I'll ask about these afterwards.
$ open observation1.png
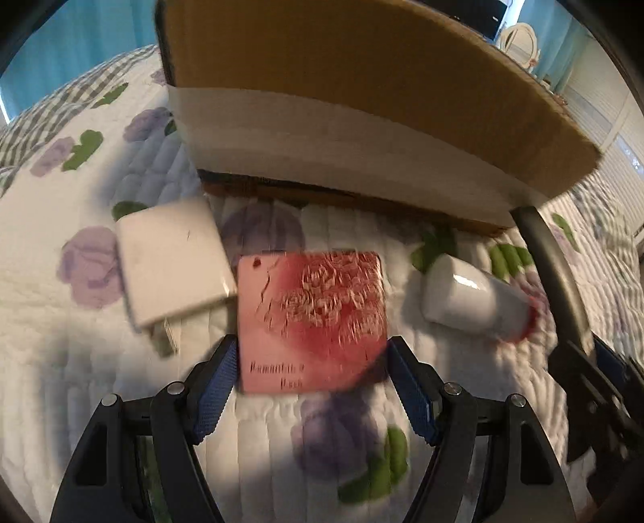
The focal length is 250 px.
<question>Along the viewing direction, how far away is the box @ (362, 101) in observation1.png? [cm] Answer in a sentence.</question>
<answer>It's about 6.5 cm away.</answer>
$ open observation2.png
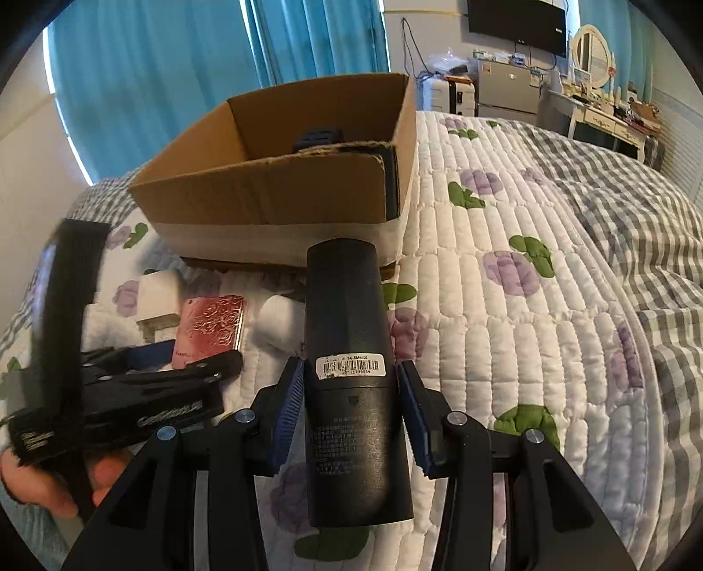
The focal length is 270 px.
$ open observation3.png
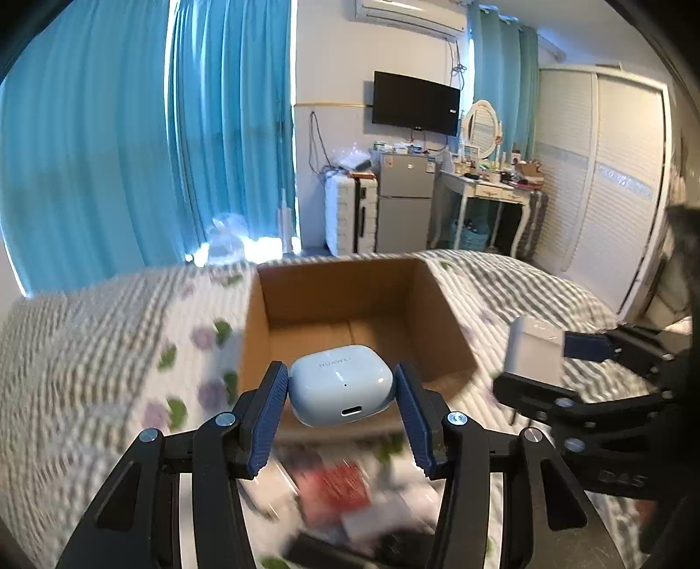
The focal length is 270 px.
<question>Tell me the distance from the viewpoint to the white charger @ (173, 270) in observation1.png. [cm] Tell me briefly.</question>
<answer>Approximately 9.0 cm.</answer>
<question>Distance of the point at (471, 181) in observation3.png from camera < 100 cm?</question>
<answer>no</answer>
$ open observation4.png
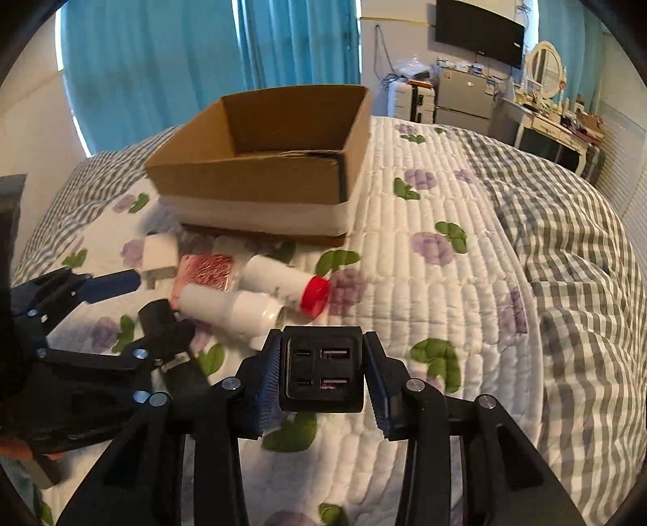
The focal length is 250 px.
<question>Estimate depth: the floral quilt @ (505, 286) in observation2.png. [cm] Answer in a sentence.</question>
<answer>That's 16.0 cm.</answer>
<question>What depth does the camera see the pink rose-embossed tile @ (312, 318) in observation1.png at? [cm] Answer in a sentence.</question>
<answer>It's roughly 10.8 cm from the lens.</answer>
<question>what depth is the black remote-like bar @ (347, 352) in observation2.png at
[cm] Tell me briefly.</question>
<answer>Roughly 11.0 cm.</answer>
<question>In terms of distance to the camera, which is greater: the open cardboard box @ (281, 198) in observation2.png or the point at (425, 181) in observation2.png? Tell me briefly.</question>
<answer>Farther: the point at (425, 181) in observation2.png</answer>
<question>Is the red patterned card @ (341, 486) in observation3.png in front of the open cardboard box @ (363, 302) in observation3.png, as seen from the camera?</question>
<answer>yes</answer>
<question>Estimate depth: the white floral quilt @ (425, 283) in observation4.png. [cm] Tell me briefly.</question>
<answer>Depth: 19.8 cm.</answer>
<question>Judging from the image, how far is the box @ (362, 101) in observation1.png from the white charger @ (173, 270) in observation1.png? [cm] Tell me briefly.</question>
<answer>Roughly 9.5 cm in a straight line.</answer>
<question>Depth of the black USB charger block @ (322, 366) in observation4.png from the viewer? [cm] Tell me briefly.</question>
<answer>Somewhere near 10.3 cm.</answer>
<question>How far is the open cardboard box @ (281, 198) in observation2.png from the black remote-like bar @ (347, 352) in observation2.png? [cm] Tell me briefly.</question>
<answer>Approximately 9.3 cm.</answer>
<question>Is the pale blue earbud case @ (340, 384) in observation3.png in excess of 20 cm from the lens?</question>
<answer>no</answer>
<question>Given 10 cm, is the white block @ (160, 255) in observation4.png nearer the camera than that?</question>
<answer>no</answer>
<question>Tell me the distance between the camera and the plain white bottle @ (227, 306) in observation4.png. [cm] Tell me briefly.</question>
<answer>Estimated at 19.1 cm.</answer>
